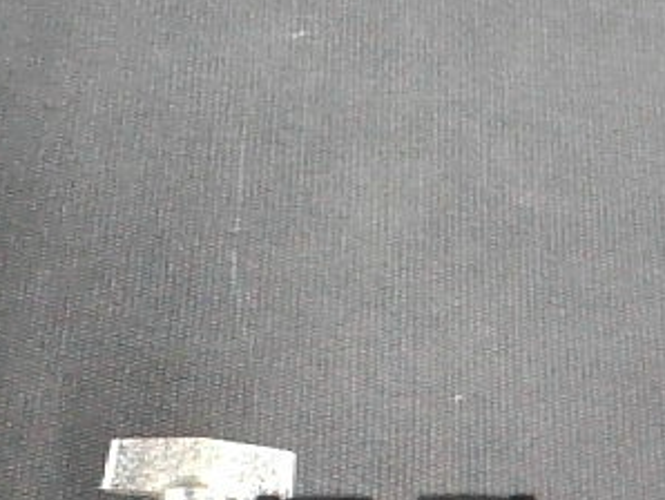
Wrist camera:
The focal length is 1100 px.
what's the real distance the surface at x=612, y=398 to the surface at x=572, y=41
In millimeters, please. Roughly is fine. -> 124 mm
How far is the surface at x=61, y=434 from where the picture was taken? In millimeters, please. Roughly is fine. -> 313 mm
From where this photo was taken, how far away is the surface at x=61, y=340? In millimeters, please. Roughly is fine. -> 325 mm
What distance separates the surface at x=61, y=434 from the surface at x=434, y=219? In millimeters, please. Roughly is fine. -> 127 mm
How far does the surface at x=90, y=351 sit from the surface at x=61, y=340? In millimeters, please. Roughly is fine. -> 9 mm
Find the depth of the surface at x=572, y=41. In millimeters, please. Roughly is fine. -> 373 mm
